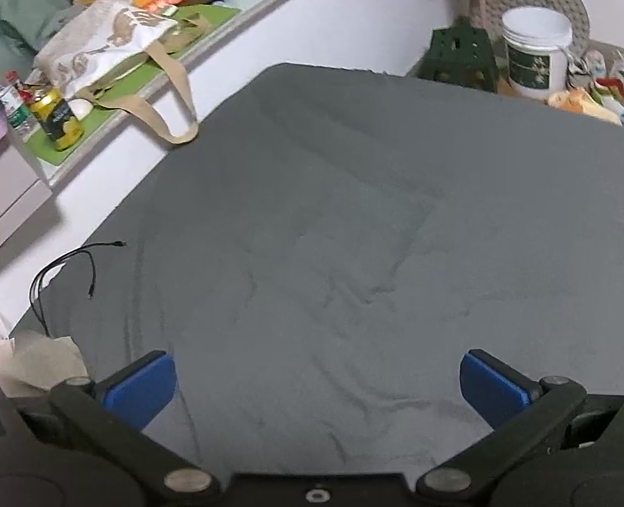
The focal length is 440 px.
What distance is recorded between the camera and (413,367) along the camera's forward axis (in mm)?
464

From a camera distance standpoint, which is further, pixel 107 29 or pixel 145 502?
pixel 107 29

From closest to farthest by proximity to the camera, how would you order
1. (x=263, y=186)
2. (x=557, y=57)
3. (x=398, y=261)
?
(x=398, y=261) → (x=263, y=186) → (x=557, y=57)

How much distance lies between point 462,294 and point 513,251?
87 mm

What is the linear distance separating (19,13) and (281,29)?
761 mm

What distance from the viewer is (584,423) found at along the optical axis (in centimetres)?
7.8

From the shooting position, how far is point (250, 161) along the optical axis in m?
0.764

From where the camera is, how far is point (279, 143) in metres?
0.773

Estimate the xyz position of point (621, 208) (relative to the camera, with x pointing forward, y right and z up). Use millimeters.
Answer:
(484, 406, 59)

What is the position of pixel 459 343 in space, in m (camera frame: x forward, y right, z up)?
(0.463, 0.161, -0.098)

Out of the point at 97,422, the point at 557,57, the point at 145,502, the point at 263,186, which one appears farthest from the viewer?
the point at 557,57

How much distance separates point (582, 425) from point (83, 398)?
10.4 centimetres

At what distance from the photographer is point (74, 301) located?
688mm

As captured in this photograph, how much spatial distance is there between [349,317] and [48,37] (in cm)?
113.8

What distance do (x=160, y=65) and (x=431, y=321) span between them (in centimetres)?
69.5

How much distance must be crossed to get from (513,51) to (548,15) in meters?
0.208

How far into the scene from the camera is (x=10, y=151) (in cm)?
54.0

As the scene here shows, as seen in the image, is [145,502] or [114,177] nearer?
[145,502]

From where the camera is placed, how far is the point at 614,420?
67 mm

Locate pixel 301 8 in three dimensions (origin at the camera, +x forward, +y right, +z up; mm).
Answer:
(1014, -26, 621)

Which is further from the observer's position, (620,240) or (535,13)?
(535,13)

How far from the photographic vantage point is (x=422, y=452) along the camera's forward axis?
403mm

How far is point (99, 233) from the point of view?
780 millimetres
